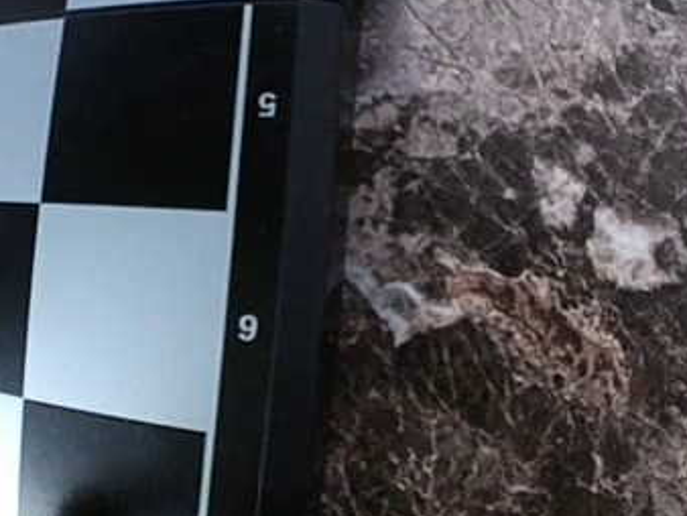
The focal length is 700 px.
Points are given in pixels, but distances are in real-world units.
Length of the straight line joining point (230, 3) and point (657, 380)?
3.4 inches
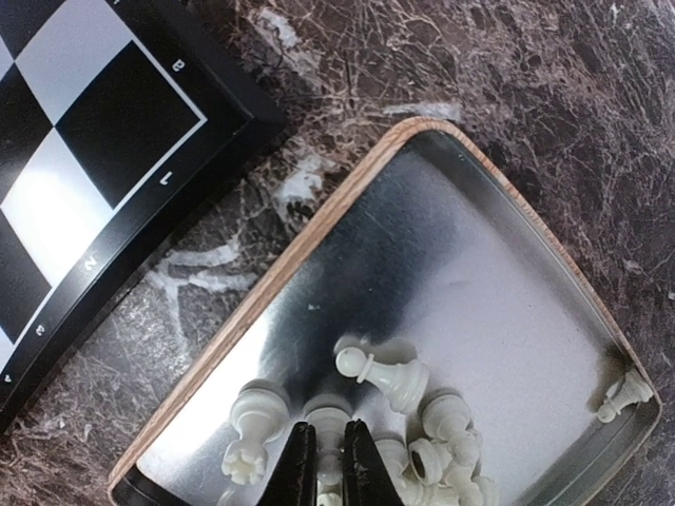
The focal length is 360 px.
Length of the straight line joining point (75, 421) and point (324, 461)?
3.9 inches
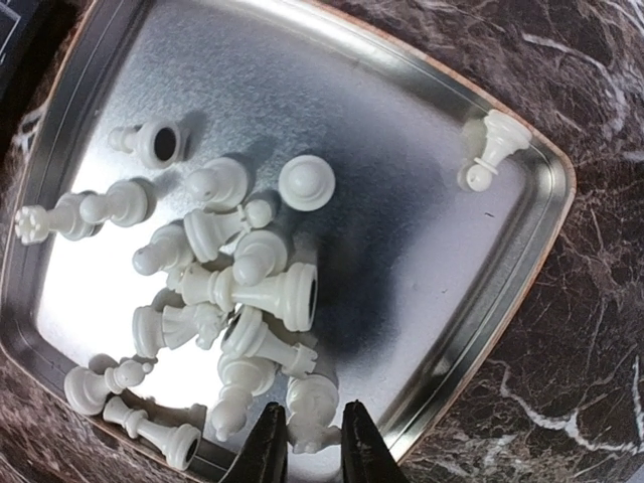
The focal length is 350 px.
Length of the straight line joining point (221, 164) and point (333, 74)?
1.7 inches
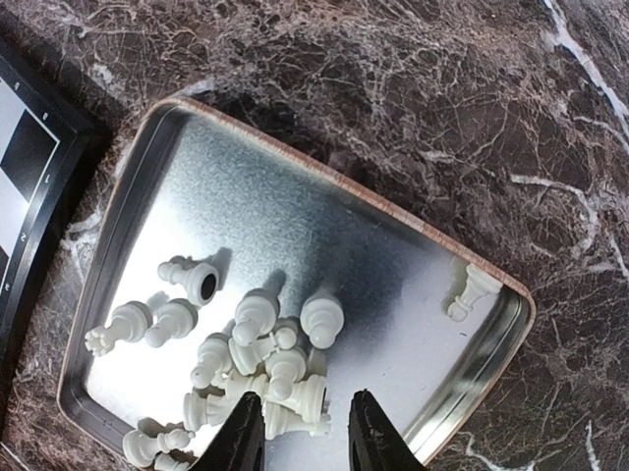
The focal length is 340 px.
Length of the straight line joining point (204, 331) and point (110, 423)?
3.5 inches
